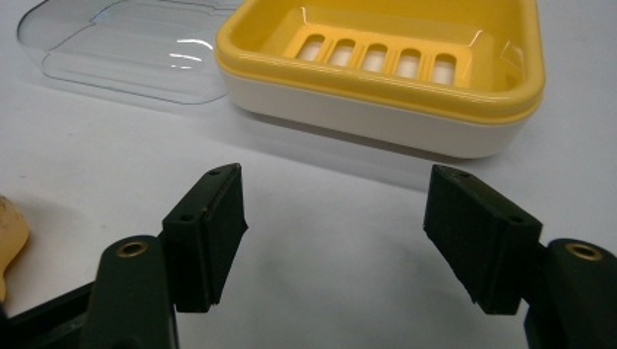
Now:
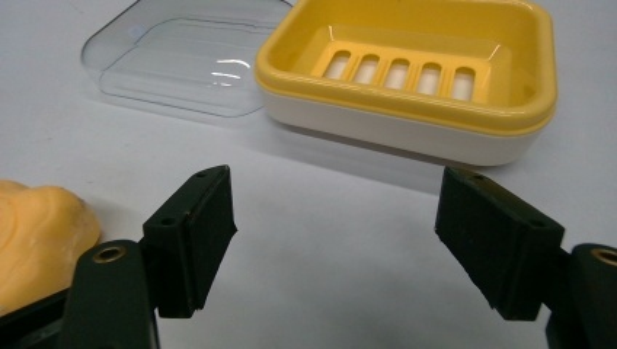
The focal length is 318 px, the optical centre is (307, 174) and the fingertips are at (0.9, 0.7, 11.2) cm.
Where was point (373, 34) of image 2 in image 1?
[349, 17]
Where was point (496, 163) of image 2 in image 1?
[479, 155]
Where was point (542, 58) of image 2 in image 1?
[527, 42]
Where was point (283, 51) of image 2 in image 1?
[249, 33]
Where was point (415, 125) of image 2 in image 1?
[394, 113]
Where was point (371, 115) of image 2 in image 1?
[346, 101]
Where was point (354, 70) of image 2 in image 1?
[328, 55]
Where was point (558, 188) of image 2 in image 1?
[540, 181]
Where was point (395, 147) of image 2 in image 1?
[371, 138]
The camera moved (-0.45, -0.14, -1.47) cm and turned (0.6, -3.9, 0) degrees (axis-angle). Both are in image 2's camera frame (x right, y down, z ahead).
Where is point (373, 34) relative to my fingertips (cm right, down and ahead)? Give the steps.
Same point in image 1: (349, 17)
Lens distortion: small
Without the rotation = (349, 17) rotated by (-0.6, 3.9, 0) degrees = (371, 19)
Disparity in y = 19 − 34 = -15 px
Pixels from centre = 19 − 174 = -155 px
Depth = (focal length × move down − pixels from centre × move ahead) ÷ disparity = (318 × (-0.14) − (-155) × (-1.47)) ÷ (-15) = (-44.52 − 227.85) ÷ (-15) = -272.37 ÷ (-15) = 18.2 cm
Right of the camera = (x − centre x) × depth ÷ focal length = (373 − 307) × 18.2 ÷ 318 = 3.8 cm
Down from the camera = (y − centre y) × depth ÷ focal length = (34 − 174) × 18.2 ÷ 318 = -8.0 cm
From the fingertips = (right, down, depth) − fingertips = (3.8, -8.0, 18.2) − (0.9, 0.7, 11.2) = (2.9, -8.7, 7.0) cm
Between the fingers? no
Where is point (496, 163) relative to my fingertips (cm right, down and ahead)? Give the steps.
Same point in image 1: (479, 155)
Lens distortion: small, but the shift is too small to rely on once the turn is undone
Depth by eye ≈ 13.4 cm
Right of the camera = (x − centre x) × depth ÷ focal length = (496 − 307) × 13.4 ÷ 318 = 8.0 cm
Down from the camera = (y − centre y) × depth ÷ focal length = (163 − 174) × 13.4 ÷ 318 = -0.5 cm
From the fingertips = (right, down, depth) − fingertips = (8.0, -0.5, 13.4) − (0.9, 0.7, 11.2) = (7.1, -1.2, 2.2) cm
Between the fingers? no
